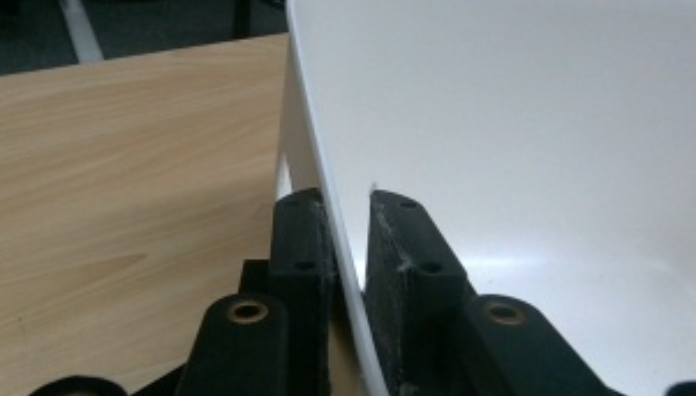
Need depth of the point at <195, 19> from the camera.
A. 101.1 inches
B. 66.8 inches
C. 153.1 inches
B

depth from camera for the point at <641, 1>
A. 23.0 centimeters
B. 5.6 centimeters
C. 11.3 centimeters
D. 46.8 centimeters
A

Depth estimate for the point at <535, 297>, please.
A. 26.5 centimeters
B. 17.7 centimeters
A

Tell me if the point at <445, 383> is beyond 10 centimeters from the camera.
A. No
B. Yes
A

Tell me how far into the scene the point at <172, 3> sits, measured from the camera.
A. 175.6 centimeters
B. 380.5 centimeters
A

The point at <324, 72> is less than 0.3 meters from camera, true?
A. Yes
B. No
A

